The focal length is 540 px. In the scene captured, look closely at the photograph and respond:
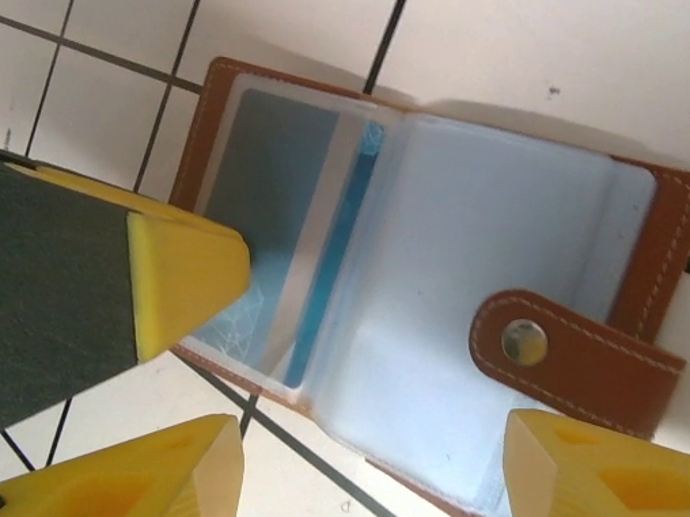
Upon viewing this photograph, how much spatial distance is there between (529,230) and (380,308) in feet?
0.15

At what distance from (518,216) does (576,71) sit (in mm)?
43

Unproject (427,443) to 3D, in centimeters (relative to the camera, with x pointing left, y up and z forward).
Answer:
(-2.2, -4.9, 14.3)

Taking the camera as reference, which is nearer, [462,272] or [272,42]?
[462,272]

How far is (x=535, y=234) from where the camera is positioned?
0.13 metres

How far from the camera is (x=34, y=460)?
268 millimetres

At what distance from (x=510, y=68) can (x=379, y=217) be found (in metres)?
0.06

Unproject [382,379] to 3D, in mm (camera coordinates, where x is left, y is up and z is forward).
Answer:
(-11, -34, 151)

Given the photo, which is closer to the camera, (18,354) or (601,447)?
(601,447)

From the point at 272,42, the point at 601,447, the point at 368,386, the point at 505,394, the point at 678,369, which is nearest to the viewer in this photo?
the point at 601,447

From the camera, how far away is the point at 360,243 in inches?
6.25

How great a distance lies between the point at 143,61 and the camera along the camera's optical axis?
0.791ft

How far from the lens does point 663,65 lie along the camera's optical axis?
0.13m

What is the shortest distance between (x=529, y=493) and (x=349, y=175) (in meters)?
0.10

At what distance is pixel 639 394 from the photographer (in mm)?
114

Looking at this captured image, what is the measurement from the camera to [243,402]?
0.642ft

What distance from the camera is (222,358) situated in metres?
0.18

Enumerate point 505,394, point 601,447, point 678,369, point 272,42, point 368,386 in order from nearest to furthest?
point 601,447, point 678,369, point 505,394, point 368,386, point 272,42

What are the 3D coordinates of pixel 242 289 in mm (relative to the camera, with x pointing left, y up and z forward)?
(29, -9, 154)

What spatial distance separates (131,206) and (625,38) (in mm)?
129

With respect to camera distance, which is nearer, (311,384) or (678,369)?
(678,369)

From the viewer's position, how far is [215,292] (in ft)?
0.47

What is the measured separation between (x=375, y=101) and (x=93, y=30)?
0.18m
